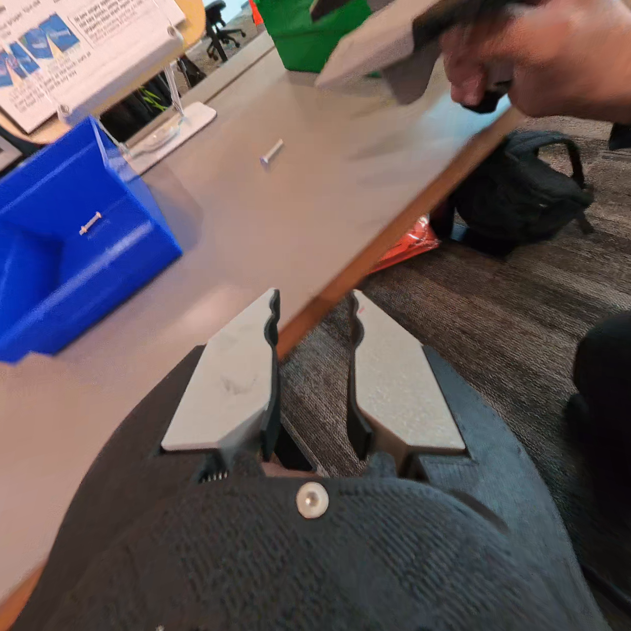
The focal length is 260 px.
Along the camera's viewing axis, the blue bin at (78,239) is 43.8 cm out.
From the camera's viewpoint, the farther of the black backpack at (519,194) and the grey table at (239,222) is the black backpack.
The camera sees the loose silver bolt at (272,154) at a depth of 34.7 cm.
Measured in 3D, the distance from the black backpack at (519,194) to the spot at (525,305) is 36.0 cm.
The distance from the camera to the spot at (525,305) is 87.3 cm.
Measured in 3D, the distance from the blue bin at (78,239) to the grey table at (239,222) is 33.7 cm.
